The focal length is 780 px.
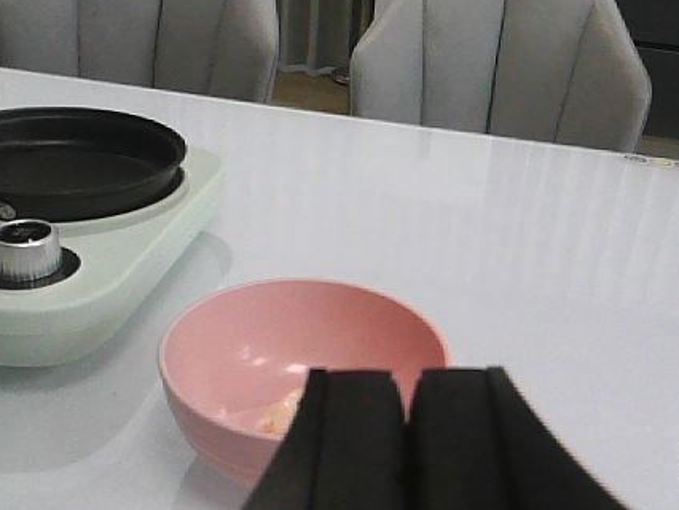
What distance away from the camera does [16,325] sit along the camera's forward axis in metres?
0.38

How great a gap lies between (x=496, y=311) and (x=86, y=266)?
0.27 m

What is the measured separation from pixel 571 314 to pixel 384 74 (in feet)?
2.60

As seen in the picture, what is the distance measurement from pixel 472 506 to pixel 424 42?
1.27 m

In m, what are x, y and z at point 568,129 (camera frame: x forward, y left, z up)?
(1.261, -0.376, 0.205)

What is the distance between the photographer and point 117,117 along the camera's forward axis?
23.20 inches

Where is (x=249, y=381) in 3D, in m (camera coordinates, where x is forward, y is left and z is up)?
(0.406, 0.045, -0.064)

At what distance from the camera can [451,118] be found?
132.3 cm

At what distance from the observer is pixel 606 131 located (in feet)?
3.97

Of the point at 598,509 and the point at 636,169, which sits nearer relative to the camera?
the point at 598,509

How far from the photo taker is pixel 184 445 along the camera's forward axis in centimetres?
39.1

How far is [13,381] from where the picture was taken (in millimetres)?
426

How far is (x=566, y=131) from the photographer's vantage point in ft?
4.15

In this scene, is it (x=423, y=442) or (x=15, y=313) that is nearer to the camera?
(x=423, y=442)

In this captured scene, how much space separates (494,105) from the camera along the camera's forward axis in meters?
1.32

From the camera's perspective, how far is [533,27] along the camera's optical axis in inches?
50.27

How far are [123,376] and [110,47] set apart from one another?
1088 millimetres

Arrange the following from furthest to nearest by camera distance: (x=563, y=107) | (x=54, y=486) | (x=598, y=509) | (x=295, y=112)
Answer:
1. (x=563, y=107)
2. (x=295, y=112)
3. (x=54, y=486)
4. (x=598, y=509)

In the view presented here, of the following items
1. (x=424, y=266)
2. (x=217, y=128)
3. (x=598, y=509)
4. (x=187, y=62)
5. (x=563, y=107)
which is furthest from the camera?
(x=187, y=62)

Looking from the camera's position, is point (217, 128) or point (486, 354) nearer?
point (486, 354)

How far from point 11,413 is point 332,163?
1.393 feet

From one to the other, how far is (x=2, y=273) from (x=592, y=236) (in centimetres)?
46.1

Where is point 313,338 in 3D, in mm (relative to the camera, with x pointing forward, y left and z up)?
(421, 14, -44)
